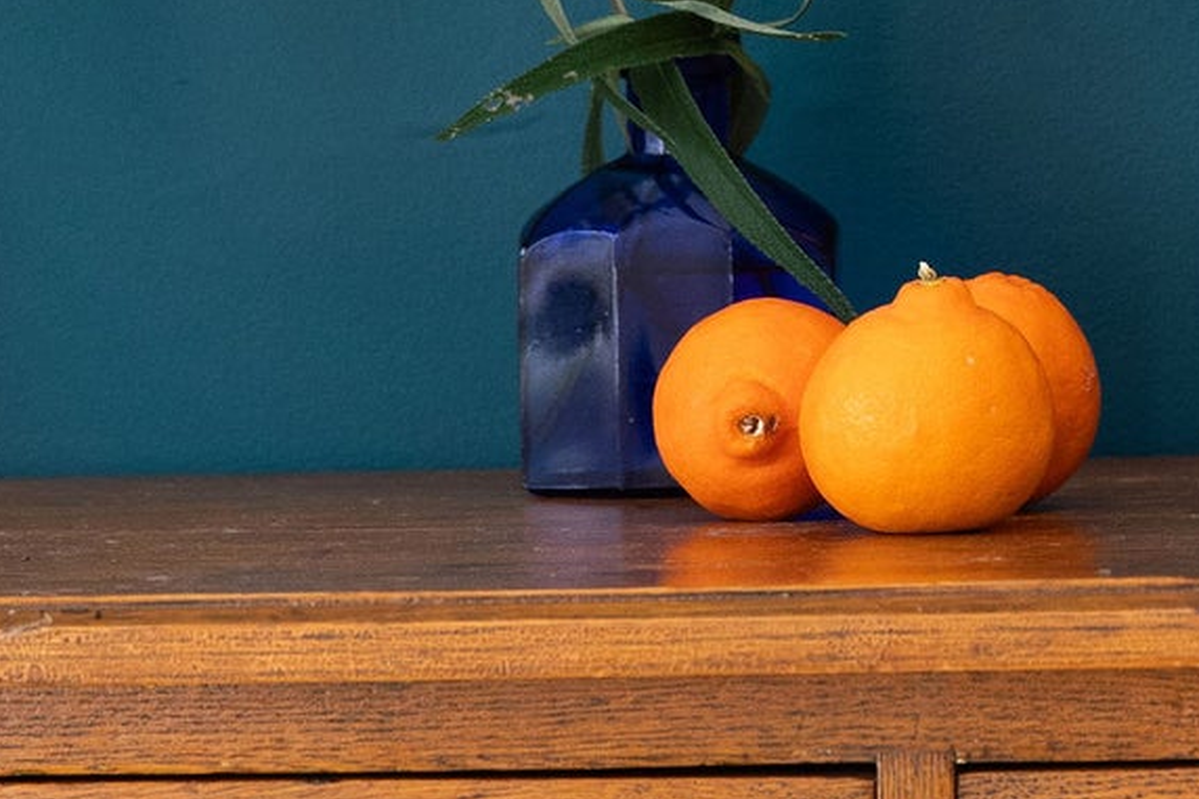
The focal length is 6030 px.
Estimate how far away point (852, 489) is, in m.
1.66
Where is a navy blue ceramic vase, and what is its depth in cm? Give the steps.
Position in the image: (631, 300)
Edges: (535, 491), (726, 66)
Size in the image = √((726 − 535)² + (491 − 66)²) = 466 px
True size ≈ 13.6 cm
Distance = focal length × true size ÷ size in the image = 6030 × 13.6 ÷ 466 = 176.0 cm
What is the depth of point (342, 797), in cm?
155.8
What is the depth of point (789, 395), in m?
1.68
